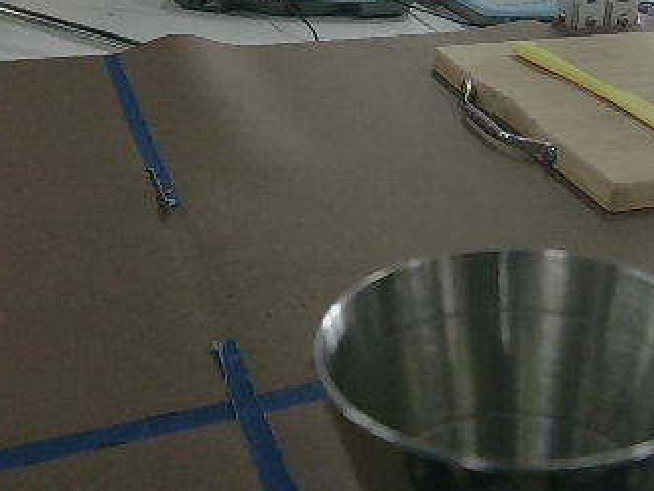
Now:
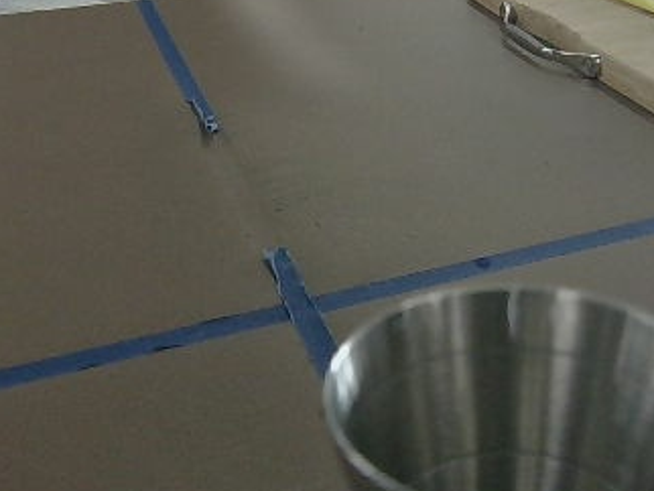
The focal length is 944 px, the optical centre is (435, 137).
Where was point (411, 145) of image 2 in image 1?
[365, 230]
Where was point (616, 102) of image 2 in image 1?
[568, 192]
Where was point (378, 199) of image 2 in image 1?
[330, 289]
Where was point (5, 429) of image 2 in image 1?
out of view
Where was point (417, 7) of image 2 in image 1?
[381, 76]
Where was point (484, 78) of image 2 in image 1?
[442, 159]
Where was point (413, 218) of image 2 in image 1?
hidden
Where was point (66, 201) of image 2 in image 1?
[19, 277]
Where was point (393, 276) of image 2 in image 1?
hidden
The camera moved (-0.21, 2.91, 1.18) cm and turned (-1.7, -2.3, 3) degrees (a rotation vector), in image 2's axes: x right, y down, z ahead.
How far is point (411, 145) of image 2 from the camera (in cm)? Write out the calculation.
Same point in image 1: (365, 230)
Lens distortion: small
Corrected for the turn = (365, 230) rotated by (1.7, 2.3, -3) degrees = (407, 204)
Parallax in y = 204 - 145 = 59 px
Pixels from centre = 204 - 137 = 67 px
Depth = (focal length × move down - pixels from centre × move ahead) / parallax = (944 × 2.91 - 67 × 1.18) / 59 = (2747.04 - 79.06) / 59 = 2667.98 / 59 = 45.2 cm
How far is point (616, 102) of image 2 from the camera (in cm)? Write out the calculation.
Same point in image 1: (568, 192)
Lens distortion: small
Corrected for the turn = (568, 192) rotated by (1.7, 2.3, -3) degrees = (609, 156)
Parallax in y = 156 - 102 = 54 px
Pixels from centre = 156 - 137 = 19 px
Depth = (focal length × move down - pixels from centre × move ahead) / parallax = (944 × 2.91 - 19 × 1.18) / 54 = (2747.04 - 22.42) / 54 = 2724.62 / 54 = 50.5 cm
